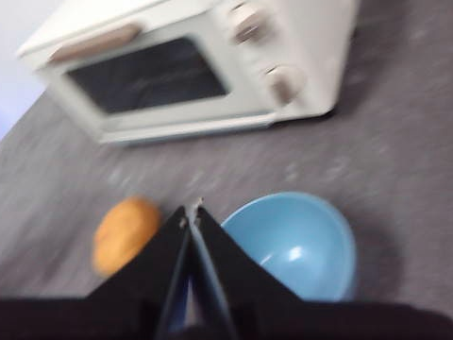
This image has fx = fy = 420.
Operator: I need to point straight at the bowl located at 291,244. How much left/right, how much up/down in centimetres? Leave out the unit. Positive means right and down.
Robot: +8.8, +15.0
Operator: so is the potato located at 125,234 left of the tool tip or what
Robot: Yep.
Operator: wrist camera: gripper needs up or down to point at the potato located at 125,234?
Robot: down
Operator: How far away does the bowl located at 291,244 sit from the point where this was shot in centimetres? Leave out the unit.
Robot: 37.0
